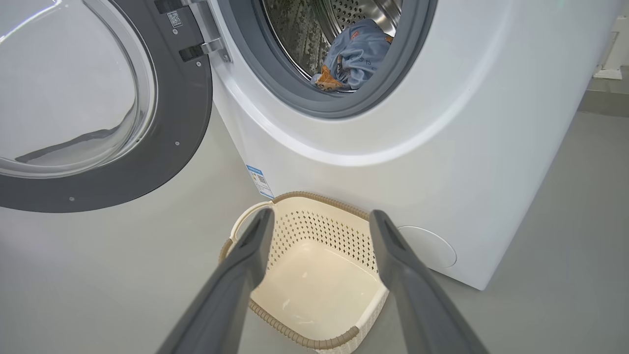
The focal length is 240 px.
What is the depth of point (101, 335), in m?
0.452
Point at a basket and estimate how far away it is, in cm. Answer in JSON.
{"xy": [320, 294], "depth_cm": 45.2}
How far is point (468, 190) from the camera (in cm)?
27.6
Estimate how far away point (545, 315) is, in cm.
33.0
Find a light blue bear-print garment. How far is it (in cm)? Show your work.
Position in the image: (361, 44)
Edges: (337, 86), (375, 22)
Size in the image = √((375 − 337)² + (86 − 22)²) = 74 px
Physical size ≈ 12.9 cm
Distance = focal length × physical size / size in the image = 240 × 12.9 / 74 = 41.8 cm
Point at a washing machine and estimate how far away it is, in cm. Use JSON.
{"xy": [426, 146], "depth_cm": 27.6}
